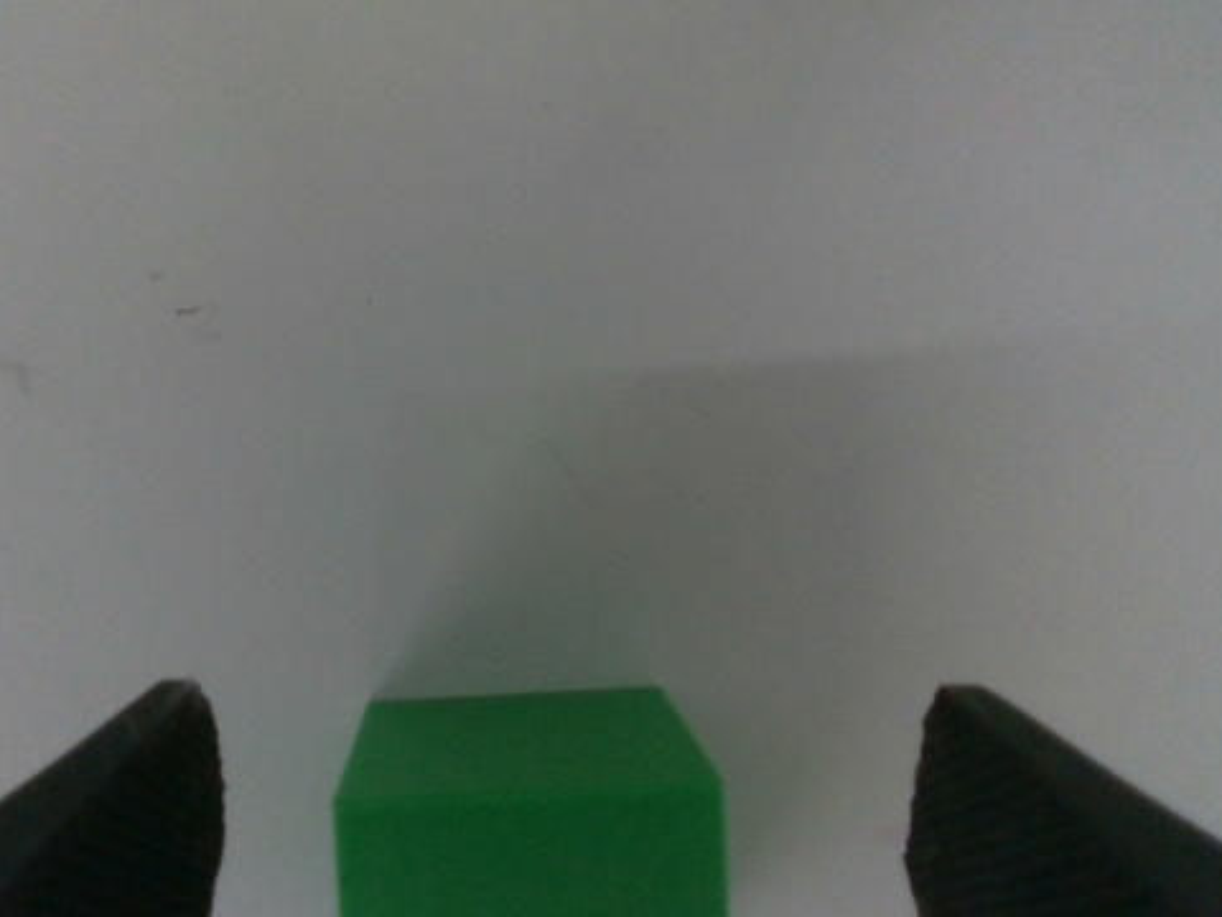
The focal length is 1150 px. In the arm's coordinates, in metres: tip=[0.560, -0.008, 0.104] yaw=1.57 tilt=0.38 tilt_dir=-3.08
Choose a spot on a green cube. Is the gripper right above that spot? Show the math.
Green cube: pixel (525, 801)
Spot straight below the gripper: (558, 658)
Gap right in the image ≈ -0.005 m
Gap up in the image ≈ -0.014 m
Image right, in the arm's axes = (cos(yaw), sin(yaw)) = (cos(1.57), sin(1.57)) = (0.001, 1.000)
Image up, in the arm's axes = (-sin(yaw), cos(yaw)) = (-1.000, 0.001)
Move = gap right × image right + gap up × image up = -0.005 × (0.001, 1.000) + (-0.014) × (-1.000, 0.001) = (0.014, -0.005) m
Target = tip + move = (0.560, -0.008) + (0.014, -0.005) = (0.574, -0.013) m
Distance to move = √(0.014² + (-0.005)²) = 0.015 m
Lined up (within 0.02 m)? 0.015 < 0.02, so yes
